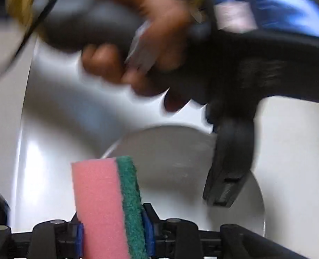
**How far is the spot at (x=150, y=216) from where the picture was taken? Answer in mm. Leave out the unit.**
109

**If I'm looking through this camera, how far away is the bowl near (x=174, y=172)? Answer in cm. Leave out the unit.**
29

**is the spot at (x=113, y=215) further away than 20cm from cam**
nope

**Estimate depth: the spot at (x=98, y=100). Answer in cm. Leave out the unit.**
32

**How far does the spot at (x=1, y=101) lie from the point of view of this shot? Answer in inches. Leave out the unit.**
46

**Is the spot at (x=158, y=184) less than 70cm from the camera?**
yep

